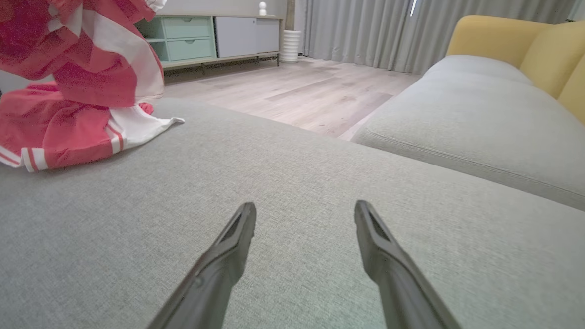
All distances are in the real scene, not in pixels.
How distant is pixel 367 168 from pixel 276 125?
19.2 centimetres

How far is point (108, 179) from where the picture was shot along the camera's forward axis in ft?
0.810

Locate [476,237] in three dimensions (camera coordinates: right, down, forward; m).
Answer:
(0.151, 0.060, 0.188)

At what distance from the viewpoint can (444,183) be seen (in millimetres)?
271

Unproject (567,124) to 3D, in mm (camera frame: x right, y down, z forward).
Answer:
(698, -104, 579)

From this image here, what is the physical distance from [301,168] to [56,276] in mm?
217

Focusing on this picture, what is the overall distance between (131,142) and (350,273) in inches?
11.09

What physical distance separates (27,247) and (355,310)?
0.241m

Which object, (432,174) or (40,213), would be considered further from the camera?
(432,174)

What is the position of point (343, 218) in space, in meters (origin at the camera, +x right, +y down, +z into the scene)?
(0.044, 0.046, 0.203)

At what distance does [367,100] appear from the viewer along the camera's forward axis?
1.965 metres

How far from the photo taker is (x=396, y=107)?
62.2cm

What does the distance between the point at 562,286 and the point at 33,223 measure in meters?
0.410

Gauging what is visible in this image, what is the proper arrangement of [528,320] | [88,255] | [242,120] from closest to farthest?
[528,320] < [88,255] < [242,120]

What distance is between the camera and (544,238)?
0.193 meters

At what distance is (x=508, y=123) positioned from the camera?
51.7 cm

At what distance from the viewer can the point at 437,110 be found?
1.896 ft

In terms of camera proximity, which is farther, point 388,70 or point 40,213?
point 388,70

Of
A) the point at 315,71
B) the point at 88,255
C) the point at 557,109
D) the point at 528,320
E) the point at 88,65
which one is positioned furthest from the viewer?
the point at 315,71

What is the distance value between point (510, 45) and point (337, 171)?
256.4 cm

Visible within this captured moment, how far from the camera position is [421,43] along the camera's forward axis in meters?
3.032

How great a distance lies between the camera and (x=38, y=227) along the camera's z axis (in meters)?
0.191

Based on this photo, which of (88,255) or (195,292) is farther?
(88,255)
